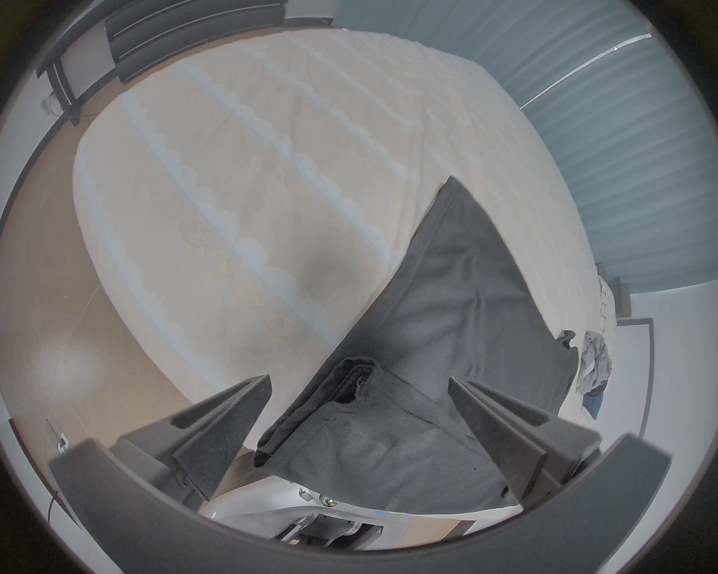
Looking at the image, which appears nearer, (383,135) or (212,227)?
(212,227)

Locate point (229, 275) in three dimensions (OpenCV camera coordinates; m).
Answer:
(-0.083, -0.007, 0.111)

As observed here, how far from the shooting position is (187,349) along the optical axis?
9.6 cm

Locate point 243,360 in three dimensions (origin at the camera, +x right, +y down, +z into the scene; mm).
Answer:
(-73, 48, 109)

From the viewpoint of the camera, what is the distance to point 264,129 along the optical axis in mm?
128

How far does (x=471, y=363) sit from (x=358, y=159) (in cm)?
22.1

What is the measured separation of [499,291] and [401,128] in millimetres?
220

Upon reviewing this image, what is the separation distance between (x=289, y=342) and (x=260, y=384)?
0.040m

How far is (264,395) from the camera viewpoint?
0.279 ft

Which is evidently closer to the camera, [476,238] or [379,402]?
[379,402]

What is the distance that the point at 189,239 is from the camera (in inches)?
4.03

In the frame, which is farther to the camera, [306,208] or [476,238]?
[476,238]

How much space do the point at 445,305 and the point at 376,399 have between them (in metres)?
0.097

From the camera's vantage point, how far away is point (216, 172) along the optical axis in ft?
0.365

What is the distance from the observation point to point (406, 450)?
13.2 centimetres

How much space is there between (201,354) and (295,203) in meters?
0.122

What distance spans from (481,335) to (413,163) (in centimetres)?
19.1

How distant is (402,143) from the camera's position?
180mm

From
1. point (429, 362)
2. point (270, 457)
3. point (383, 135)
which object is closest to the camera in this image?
point (270, 457)

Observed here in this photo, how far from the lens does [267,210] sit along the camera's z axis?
12.4 centimetres

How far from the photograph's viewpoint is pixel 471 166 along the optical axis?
219 mm

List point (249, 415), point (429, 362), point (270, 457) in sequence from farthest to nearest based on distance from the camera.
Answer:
point (429, 362), point (270, 457), point (249, 415)

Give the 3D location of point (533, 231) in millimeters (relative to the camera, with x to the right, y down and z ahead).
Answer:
(325, -103, 276)
